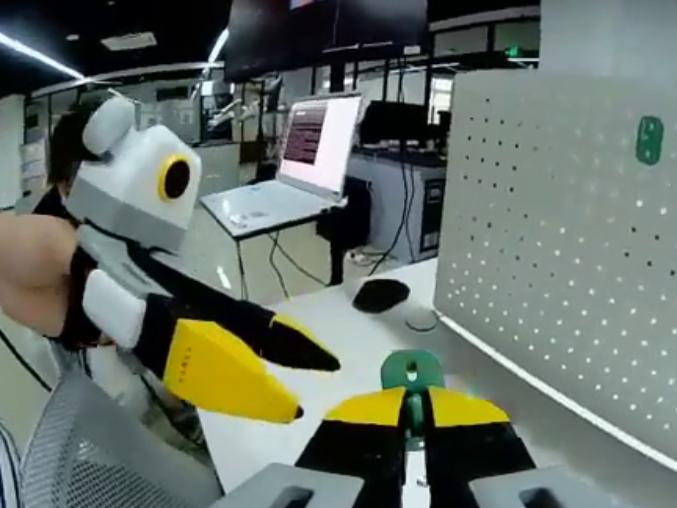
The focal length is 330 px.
Please tell me the depth of point (637, 104) as seen from the camera. (in cm) Number only.
17.9
Estimate depth: point (671, 228). (in cm) Number only.
17.5
Which is closest to the camera between point (660, 337) and point (378, 350)?
point (660, 337)
Which has more distance from the camera: point (530, 30) or point (354, 113)?
point (530, 30)
From where this photo was taken, how far away is point (466, 22)? (in cm) Number only.
313.9
